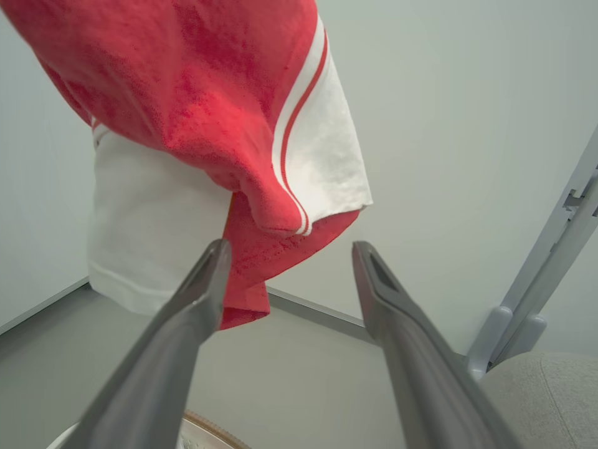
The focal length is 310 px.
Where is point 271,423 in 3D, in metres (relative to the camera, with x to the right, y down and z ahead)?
(-0.054, 0.386, 0.585)

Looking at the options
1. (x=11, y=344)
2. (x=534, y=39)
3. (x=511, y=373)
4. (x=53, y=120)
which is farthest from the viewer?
(x=11, y=344)

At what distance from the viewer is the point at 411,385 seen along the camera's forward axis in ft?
0.215

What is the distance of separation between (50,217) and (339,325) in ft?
2.429

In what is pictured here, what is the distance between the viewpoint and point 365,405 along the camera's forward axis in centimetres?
65.7

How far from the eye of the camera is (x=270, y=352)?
0.737 meters

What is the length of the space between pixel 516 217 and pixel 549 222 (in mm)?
56

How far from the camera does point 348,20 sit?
0.557 meters

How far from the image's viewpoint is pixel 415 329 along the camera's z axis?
0.075 metres

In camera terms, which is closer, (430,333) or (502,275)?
(430,333)

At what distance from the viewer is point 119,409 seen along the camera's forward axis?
0.179ft

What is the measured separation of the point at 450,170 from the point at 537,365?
1.151 ft

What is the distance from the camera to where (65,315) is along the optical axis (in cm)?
71.2

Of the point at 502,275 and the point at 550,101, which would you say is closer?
the point at 550,101

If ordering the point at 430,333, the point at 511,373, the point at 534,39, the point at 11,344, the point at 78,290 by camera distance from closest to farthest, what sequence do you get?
the point at 430,333 < the point at 511,373 < the point at 534,39 < the point at 11,344 < the point at 78,290

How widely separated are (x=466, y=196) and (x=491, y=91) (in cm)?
19.0

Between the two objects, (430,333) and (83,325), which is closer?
(430,333)

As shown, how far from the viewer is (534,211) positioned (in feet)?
1.937

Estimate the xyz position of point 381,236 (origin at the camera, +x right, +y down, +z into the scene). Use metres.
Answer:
(0.182, 0.025, 0.691)

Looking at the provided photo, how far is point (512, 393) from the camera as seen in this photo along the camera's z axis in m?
0.391

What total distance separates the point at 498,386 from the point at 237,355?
1.680ft

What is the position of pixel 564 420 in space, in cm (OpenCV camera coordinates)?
(28.0, 20.7, 32.4)

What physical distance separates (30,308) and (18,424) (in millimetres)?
230
